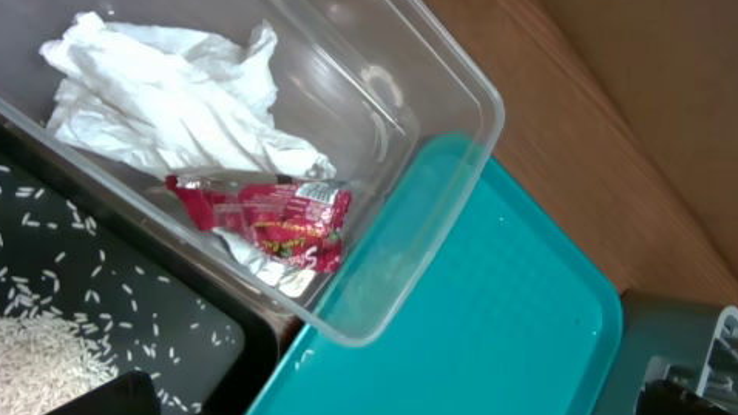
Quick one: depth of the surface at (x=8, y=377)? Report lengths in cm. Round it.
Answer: 27 cm.
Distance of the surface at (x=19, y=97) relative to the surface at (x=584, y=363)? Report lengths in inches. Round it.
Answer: 20 in.
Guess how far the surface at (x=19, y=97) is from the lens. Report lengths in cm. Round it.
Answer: 29 cm.
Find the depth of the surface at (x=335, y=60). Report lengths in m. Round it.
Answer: 0.38 m.
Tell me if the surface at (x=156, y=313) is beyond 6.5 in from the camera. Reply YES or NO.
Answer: YES.
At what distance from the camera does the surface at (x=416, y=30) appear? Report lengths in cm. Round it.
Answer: 31 cm.
